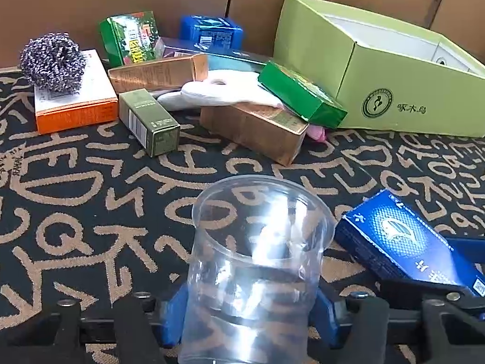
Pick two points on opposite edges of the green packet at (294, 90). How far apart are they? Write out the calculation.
Physical span ≈ 7.8 cm
Endpoints: (264, 66), (338, 125)
Span in pixels = √((338 − 264)² + (125 − 66)²) = 95 px
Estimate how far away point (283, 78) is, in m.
0.258
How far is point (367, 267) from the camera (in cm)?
19.7
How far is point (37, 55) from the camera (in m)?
0.213
